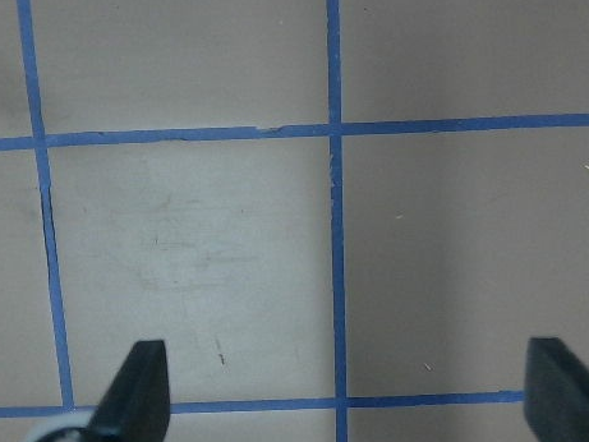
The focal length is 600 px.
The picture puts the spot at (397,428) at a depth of 20.7 in.
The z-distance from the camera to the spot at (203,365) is 20.3 in.
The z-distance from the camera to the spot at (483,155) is 18.8 in.
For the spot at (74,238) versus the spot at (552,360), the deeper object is the spot at (74,238).
